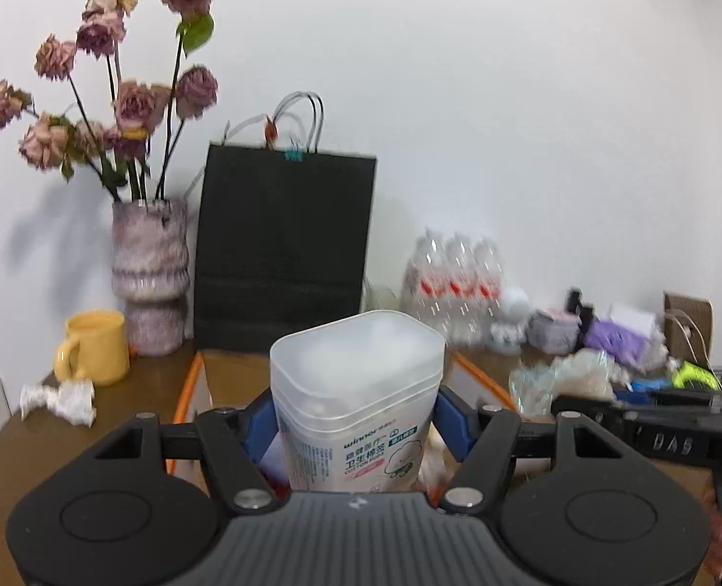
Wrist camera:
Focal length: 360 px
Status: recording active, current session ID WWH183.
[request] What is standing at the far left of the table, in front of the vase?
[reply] A yellow mug
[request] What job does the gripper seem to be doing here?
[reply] It seems to be moving a plastic tub of cotton swabs into or out of an open box.
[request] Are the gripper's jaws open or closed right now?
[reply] Closed around an object
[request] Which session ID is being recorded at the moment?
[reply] The current session ID is WWH183.
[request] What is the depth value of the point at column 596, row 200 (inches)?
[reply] 29.9 in
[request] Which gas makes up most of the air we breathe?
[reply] Nitrogen
